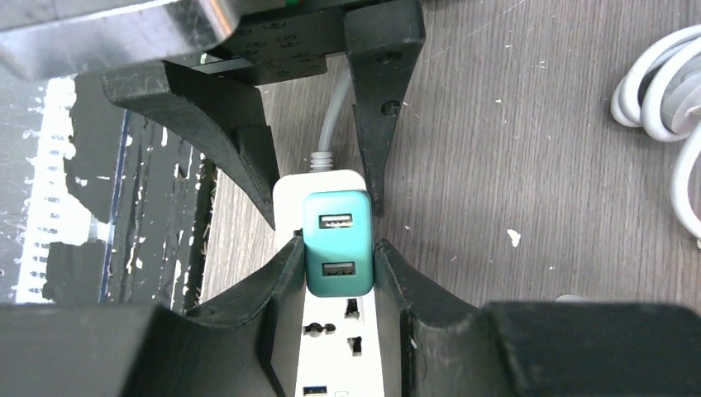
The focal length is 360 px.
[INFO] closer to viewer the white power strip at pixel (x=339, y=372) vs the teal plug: The teal plug.
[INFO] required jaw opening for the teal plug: 1.0 inches.
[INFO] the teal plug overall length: 1.5 inches.
